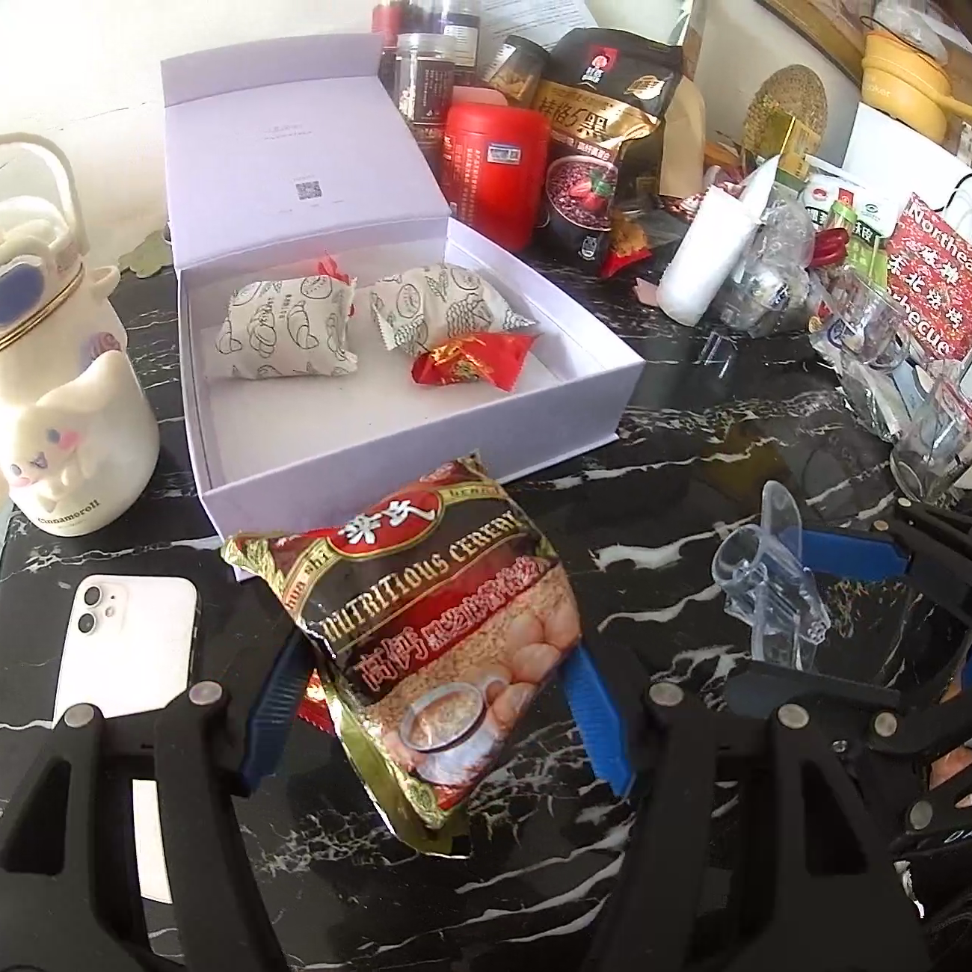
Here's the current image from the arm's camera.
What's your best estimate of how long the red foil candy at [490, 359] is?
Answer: 6.0cm
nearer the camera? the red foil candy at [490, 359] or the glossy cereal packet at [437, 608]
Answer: the glossy cereal packet
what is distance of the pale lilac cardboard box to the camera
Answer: 30.2cm
